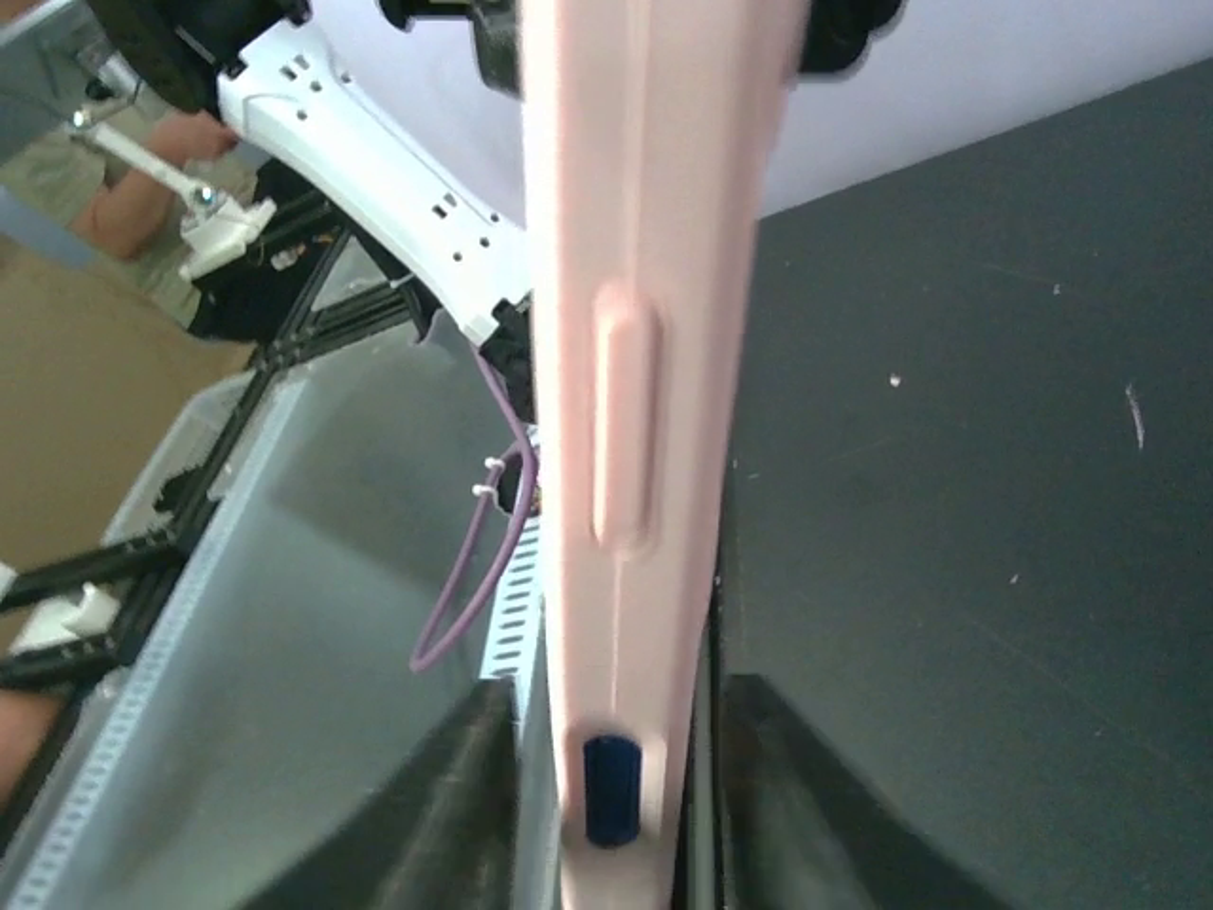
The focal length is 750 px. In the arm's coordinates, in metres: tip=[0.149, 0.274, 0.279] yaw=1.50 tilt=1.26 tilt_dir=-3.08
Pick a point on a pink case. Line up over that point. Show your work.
Pink case: pixel (654, 95)
Spot straight below the gripper: below the image
Offset right in the image ≈ 0.031 m
Offset up in the image ≈ 0.000 m
Image right, in the arm's axes = (cos(yaw), sin(yaw)) = (cos(1.50), sin(1.50)) = (0.071, 0.997)
Image up, in the arm's axes = (-sin(yaw), cos(yaw)) = (-0.997, 0.071)
Move = offset right * image right + offset up * image up = 0.031 * (0.071, 0.997) + 0.000 * (-0.997, 0.071) = (0.002, 0.031) m
Goal = tip + move = (0.149, 0.274) + (0.002, 0.031) = (0.151, 0.305) m
Distance to move = sqrt(0.002^2 + 0.031^2) = 0.031 m
Already lined up (within 0.02 m)? 0.031 >= 0.02, so no
